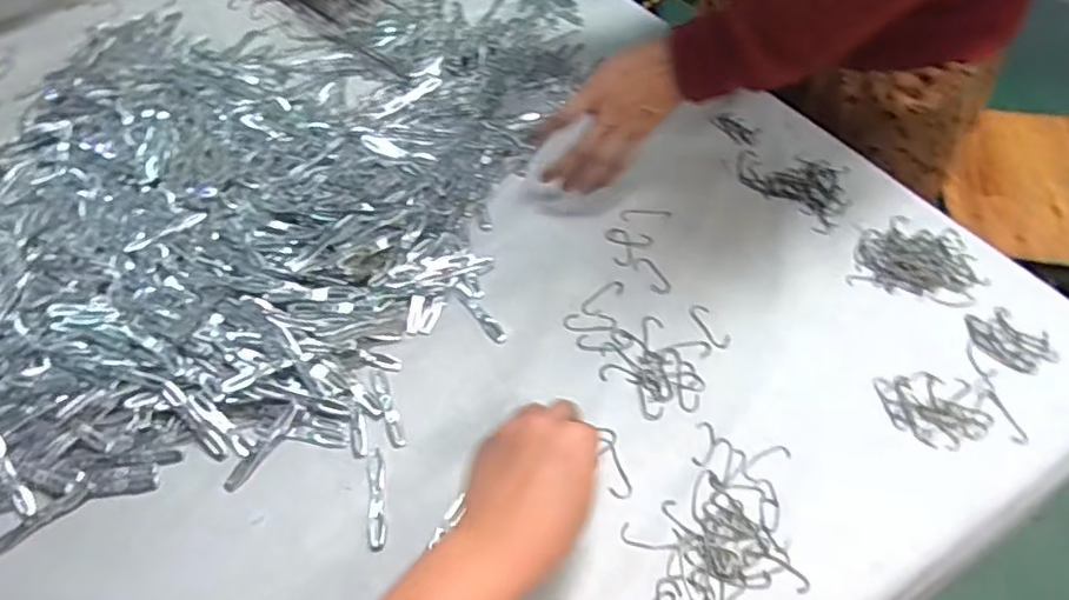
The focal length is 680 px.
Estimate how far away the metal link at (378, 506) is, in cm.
45.1
